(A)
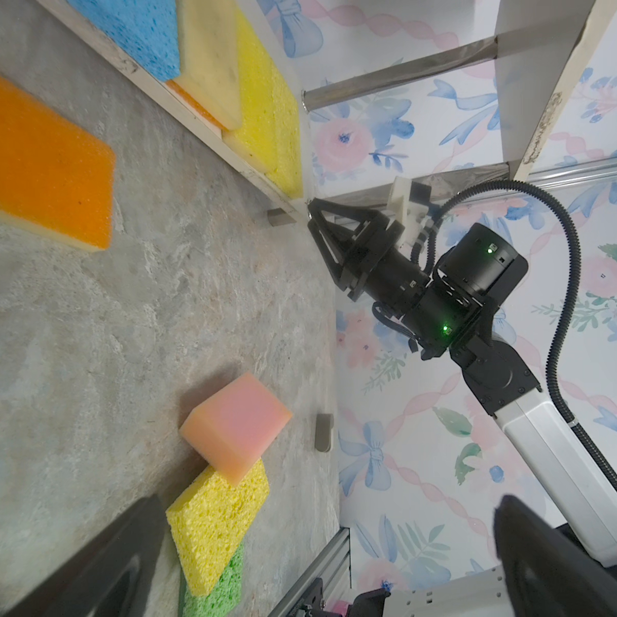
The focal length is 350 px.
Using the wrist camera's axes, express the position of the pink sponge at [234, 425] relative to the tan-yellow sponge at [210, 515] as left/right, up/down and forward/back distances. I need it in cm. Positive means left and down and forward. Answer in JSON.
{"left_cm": -1.4, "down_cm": -6.5, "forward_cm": 2.7}
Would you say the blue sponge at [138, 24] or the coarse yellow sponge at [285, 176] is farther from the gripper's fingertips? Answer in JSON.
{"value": "coarse yellow sponge"}
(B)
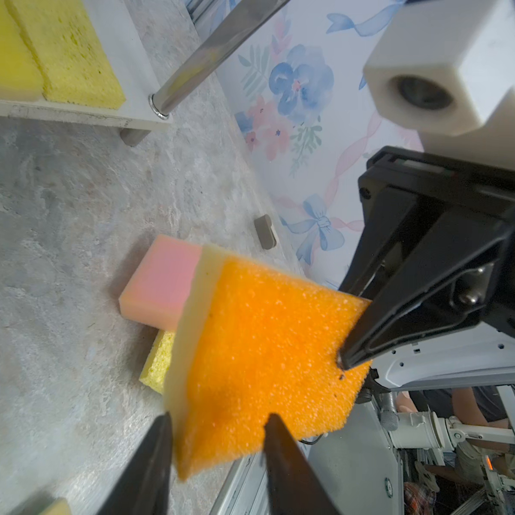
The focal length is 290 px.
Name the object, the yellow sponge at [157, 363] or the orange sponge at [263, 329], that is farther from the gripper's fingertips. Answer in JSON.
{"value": "yellow sponge"}
